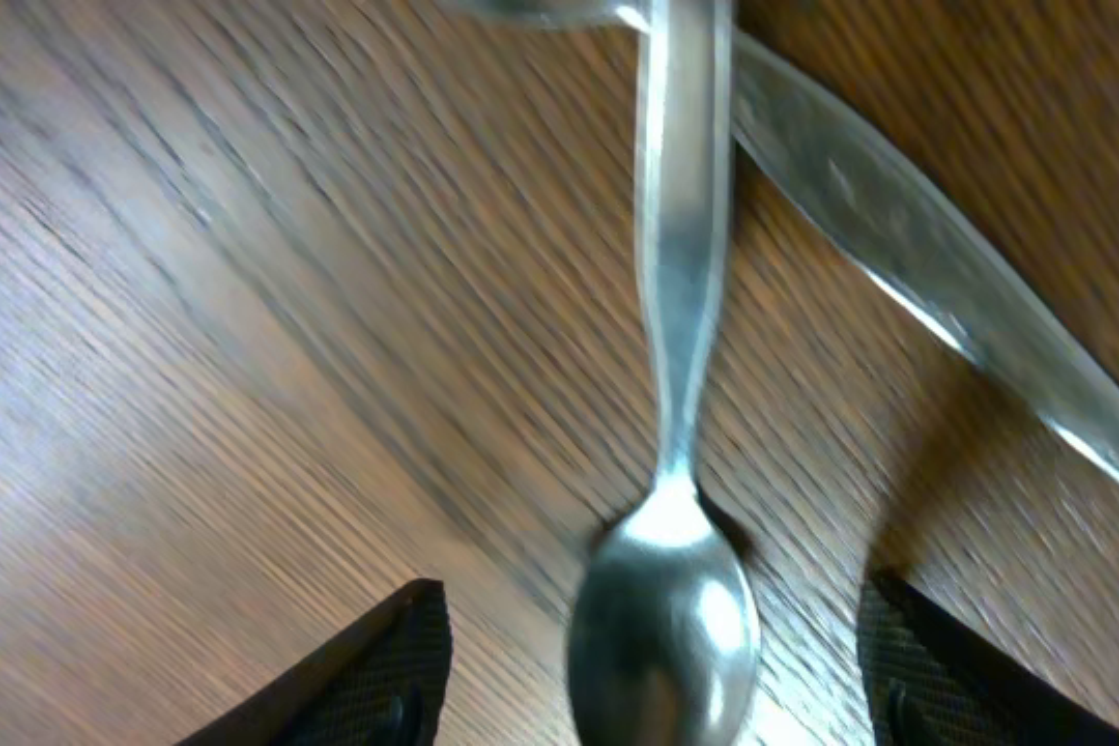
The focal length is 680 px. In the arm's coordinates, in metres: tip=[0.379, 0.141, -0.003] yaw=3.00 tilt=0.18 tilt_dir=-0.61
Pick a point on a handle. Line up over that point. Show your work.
Handle: pixel (686, 42)
Spot straight below the gripper: (656, 595)
Error right in the image: about 0.003 m
Error up in the image: about 0.073 m
Image right, in the arm's axes = (cos(yaw), sin(yaw)) = (cos(3.00), sin(3.00)) = (-0.990, 0.141)
Image up, in the arm's axes = (-sin(yaw), cos(yaw)) = (-0.141, -0.990)
Move = error right * image right + error up * image up = 0.003 * (-0.990, 0.141) + 0.073 * (-0.141, -0.990) = (-0.013, -0.072) m
Goal = tip + move = (0.379, 0.141) + (-0.013, -0.072) = (0.366, 0.069) m
Length of the move = sqrt((-0.013)^2 + (-0.072)^2) = 0.073 m
Lined up already (within 0.02 m)? 0.073 >= 0.02, so no
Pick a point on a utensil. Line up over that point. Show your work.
Utensil: pixel (861, 193)
Spot straight below the gripper: (656, 595)
Error right in the image: about 0.023 m
Error up in the image: about 0.058 m
Image right, in the arm's axes = (cos(yaw), sin(yaw)) = (cos(3.00), sin(3.00)) = (-0.990, 0.141)
Image up, in the arm's axes = (-sin(yaw), cos(yaw)) = (-0.141, -0.990)
Move = error right * image right + error up * image up = 0.023 * (-0.990, 0.141) + 0.058 * (-0.141, -0.990) = (-0.031, -0.054) m
Goal = tip + move = (0.379, 0.141) + (-0.031, -0.054) = (0.348, 0.087) m
Length of the move = sqrt((-0.031)^2 + (-0.054)^2) = 0.062 m
Lined up already (within 0.02 m)? 0.062 >= 0.02, so no
